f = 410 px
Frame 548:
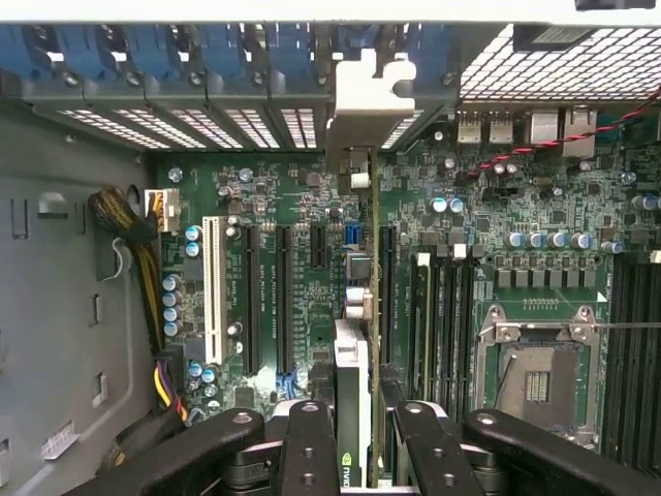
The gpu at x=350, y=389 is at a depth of thirteen centimetres.
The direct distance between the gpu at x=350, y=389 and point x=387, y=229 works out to twelve centimetres.
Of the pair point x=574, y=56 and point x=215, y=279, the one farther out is point x=215, y=279.
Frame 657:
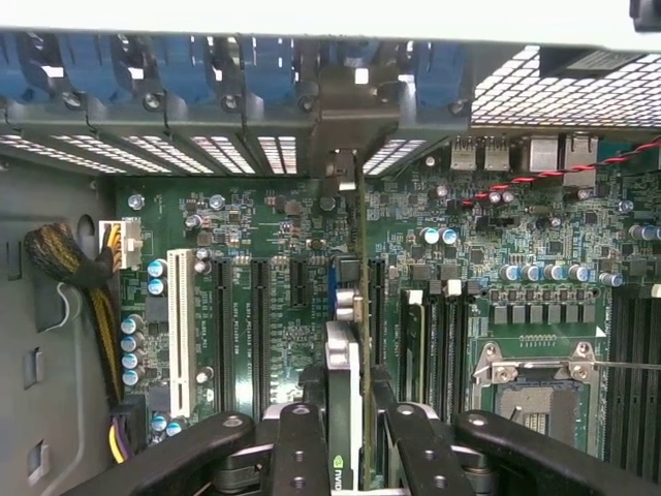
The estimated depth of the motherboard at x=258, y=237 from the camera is twenty-two centimetres.
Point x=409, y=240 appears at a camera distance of twenty-two centimetres.
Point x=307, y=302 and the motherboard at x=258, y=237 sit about four centimetres from each other.
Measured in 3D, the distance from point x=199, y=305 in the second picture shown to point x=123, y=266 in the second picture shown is four centimetres.
